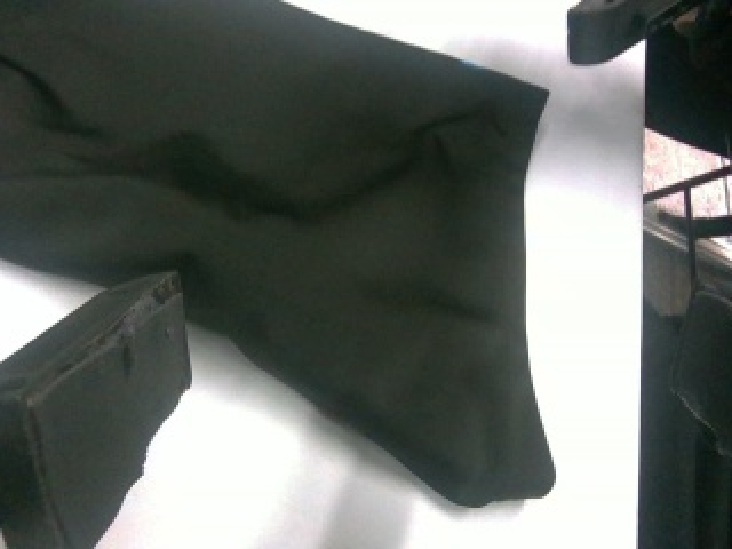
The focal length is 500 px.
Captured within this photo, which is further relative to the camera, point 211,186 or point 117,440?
point 211,186

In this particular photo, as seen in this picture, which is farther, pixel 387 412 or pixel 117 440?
pixel 387 412

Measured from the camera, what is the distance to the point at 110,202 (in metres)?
0.177

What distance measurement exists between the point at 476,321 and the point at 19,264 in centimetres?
15.5

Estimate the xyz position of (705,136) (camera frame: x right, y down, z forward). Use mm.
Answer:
(771, -314, 1090)

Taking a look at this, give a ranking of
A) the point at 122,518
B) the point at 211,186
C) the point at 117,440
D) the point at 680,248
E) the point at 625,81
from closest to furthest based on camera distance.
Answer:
the point at 117,440 → the point at 122,518 → the point at 211,186 → the point at 625,81 → the point at 680,248

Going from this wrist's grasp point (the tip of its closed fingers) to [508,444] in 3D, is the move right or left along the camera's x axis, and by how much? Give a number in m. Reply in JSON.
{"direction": "right", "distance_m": 0.032}

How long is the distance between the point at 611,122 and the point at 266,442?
27.4cm

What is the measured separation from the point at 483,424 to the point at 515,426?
0.015 metres

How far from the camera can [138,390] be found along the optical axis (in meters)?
0.073

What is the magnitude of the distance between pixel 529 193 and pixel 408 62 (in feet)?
0.316

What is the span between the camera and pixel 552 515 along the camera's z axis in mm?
159

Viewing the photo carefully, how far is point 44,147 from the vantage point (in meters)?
0.185

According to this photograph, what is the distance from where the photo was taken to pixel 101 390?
0.216 feet

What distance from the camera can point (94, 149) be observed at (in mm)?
191

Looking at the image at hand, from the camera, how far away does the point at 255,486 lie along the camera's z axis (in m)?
0.144

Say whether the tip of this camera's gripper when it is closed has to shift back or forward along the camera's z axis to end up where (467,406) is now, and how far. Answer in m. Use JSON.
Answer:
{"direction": "forward", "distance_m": 0.042}

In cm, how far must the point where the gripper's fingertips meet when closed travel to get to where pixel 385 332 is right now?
5.0

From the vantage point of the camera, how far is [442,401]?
0.154 meters

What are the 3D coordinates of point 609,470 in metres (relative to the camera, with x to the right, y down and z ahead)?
(0.087, 0.070, 0.173)

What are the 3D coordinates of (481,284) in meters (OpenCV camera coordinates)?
(0.047, 0.004, 0.199)

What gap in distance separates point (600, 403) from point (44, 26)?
28.0 cm

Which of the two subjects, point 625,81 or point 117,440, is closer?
point 117,440

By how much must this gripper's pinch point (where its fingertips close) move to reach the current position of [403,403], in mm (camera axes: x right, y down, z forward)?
(-2, 32, 37)

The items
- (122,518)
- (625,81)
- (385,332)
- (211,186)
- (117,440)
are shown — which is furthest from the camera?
(625,81)

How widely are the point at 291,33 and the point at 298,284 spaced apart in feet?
0.528

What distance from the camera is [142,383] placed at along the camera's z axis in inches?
2.93
